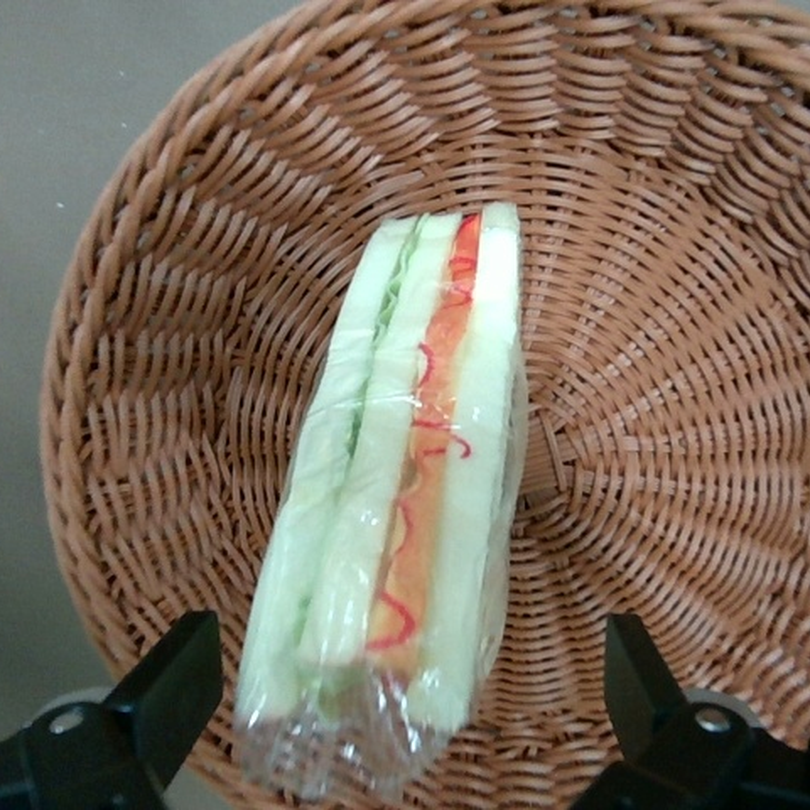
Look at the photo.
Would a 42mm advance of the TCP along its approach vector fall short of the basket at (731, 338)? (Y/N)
Y
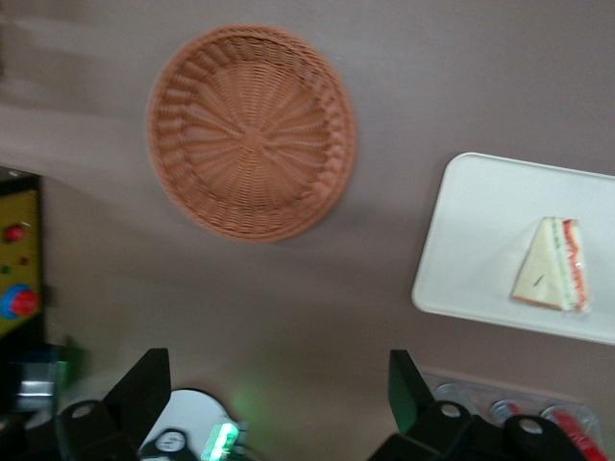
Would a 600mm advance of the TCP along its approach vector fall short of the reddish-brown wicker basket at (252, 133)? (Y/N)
N
